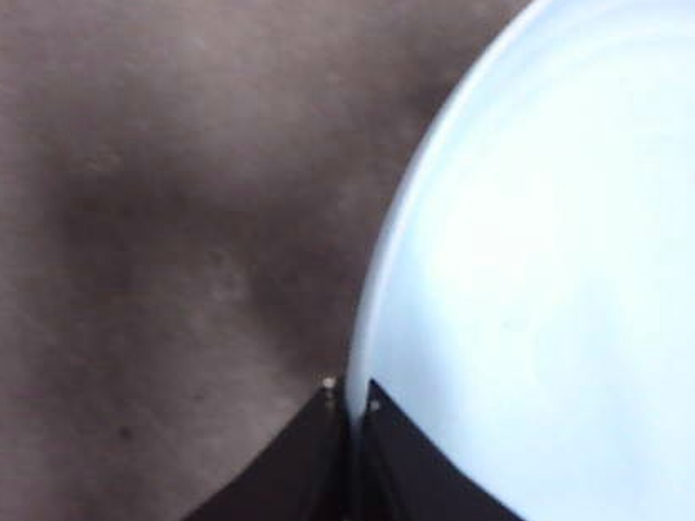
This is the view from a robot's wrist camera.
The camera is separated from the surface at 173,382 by 0.29 m.
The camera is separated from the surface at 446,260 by 0.16 m.
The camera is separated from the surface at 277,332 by 0.30 m.
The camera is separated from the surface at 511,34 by 0.14 m.
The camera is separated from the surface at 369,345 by 0.12 m.
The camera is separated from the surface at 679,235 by 0.18 m.
